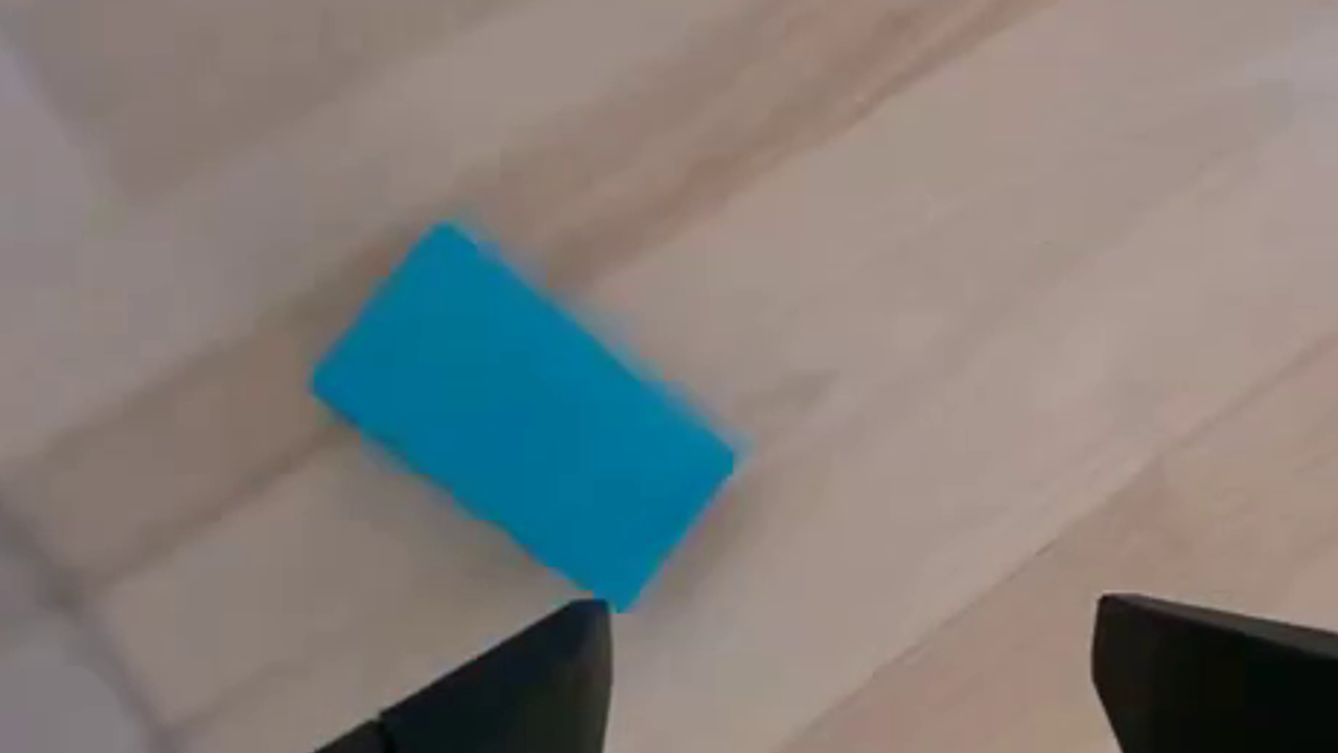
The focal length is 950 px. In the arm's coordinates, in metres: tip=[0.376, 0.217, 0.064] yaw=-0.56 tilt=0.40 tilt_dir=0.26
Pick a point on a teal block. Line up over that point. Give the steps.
Teal block: pixel (466, 373)
Where the gripper would land: (722, 558)
Gap right in the picture: about -0.046 m
Gap up in the picture: about 0.034 m
Picture right, in the arm's axes = (cos(yaw), sin(yaw)) = (cos(-0.56), sin(-0.56)) = (0.847, -0.531)
Picture up, in the arm's axes = (-sin(yaw), cos(yaw)) = (0.531, 0.847)
Move = gap right * picture right + gap up * picture up = -0.046 * (0.847, -0.531) + 0.034 * (0.531, 0.847) = (-0.021, 0.053) m
New position = tip + move = (0.376, 0.217) + (-0.021, 0.053) = (0.355, 0.270) m
Distance to move = sqrt((-0.021)^2 + 0.053^2) = 0.057 m
Already lined up (within 0.02 m)? 0.057 >= 0.02, so no
